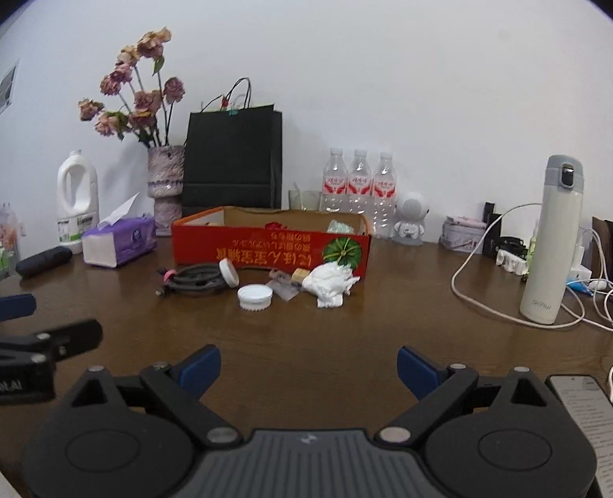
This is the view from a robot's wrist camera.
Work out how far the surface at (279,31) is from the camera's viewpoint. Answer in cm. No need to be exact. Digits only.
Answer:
69
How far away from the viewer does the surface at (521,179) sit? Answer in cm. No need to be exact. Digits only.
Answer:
65
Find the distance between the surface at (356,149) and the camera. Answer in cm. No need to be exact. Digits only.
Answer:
73
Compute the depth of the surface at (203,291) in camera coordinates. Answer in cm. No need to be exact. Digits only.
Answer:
35
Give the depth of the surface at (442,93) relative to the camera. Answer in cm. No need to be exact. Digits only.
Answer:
65
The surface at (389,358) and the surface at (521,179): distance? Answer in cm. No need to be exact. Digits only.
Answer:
73
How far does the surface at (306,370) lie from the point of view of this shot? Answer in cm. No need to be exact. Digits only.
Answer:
23
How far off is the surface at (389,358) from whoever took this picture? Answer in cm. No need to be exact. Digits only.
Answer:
25
